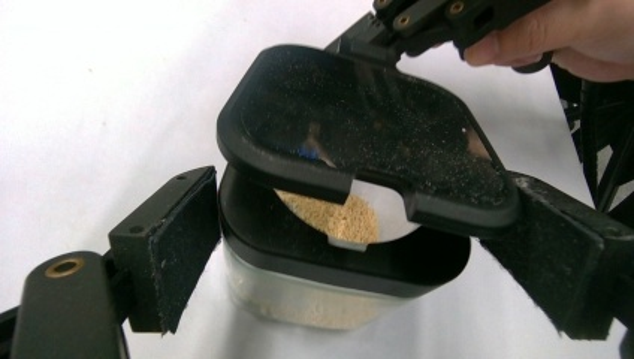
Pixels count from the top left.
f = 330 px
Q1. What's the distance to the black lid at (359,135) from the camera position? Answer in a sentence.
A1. The black lid at (359,135) lies at roughly 7.6 cm from the camera.

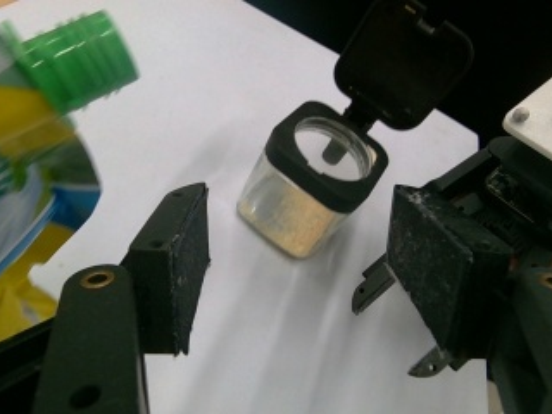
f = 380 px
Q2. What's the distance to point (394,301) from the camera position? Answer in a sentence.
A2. Point (394,301) lies at roughly 30.4 cm from the camera.

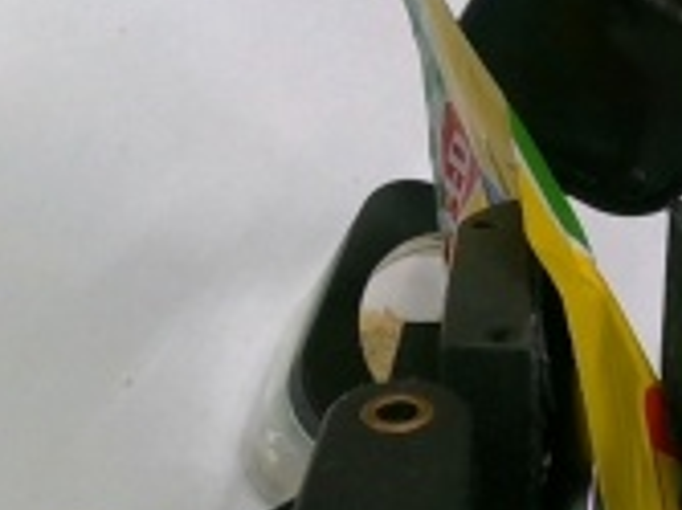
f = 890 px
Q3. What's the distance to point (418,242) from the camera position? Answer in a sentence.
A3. Point (418,242) lies at roughly 22.7 cm from the camera.

